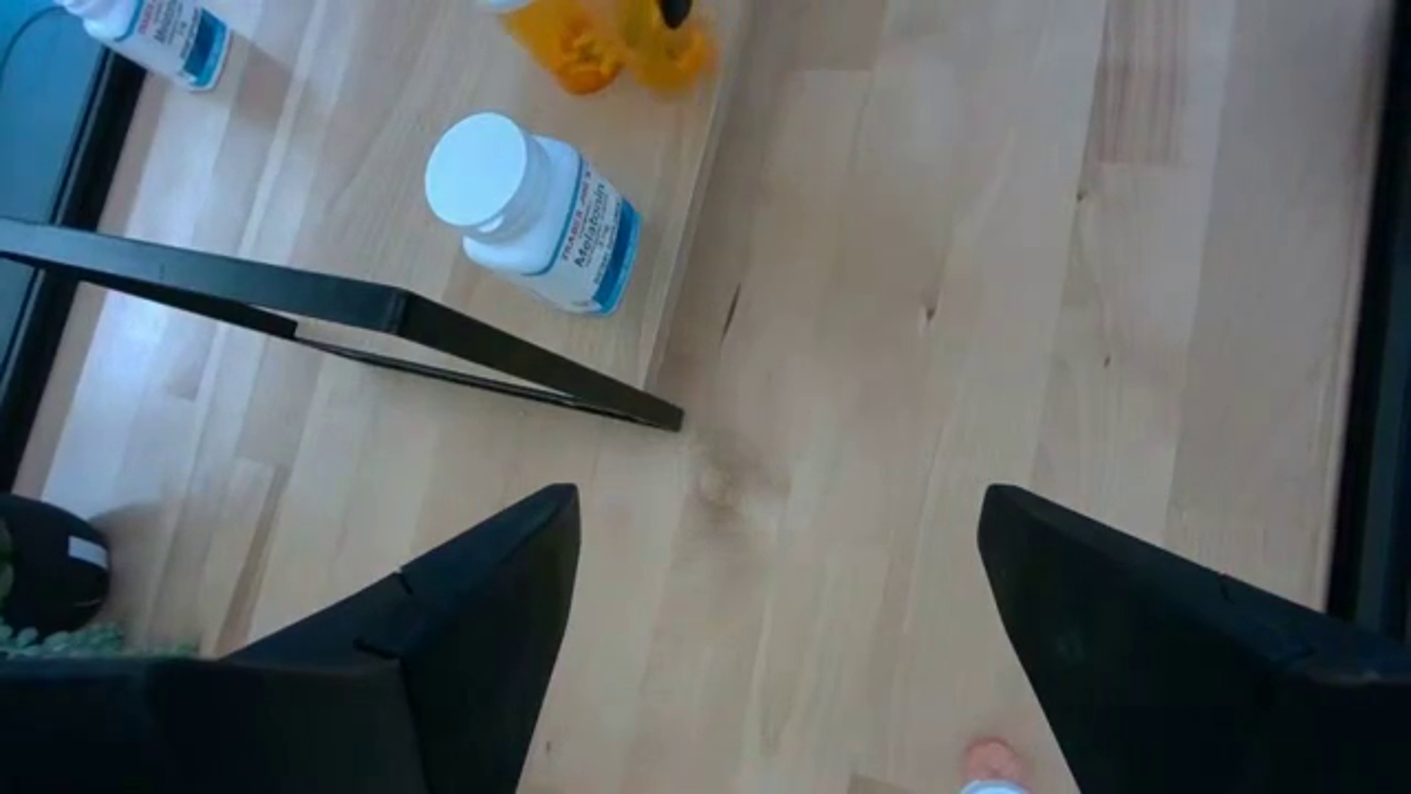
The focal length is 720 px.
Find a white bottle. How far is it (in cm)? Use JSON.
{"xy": [541, 217], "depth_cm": 24.0}
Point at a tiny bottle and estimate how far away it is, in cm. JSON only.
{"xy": [556, 34], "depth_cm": 29.3}
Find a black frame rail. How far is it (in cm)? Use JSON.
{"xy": [232, 290], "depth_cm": 18.0}
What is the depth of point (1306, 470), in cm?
25.2
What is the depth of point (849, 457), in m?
0.303
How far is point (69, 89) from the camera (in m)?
0.503
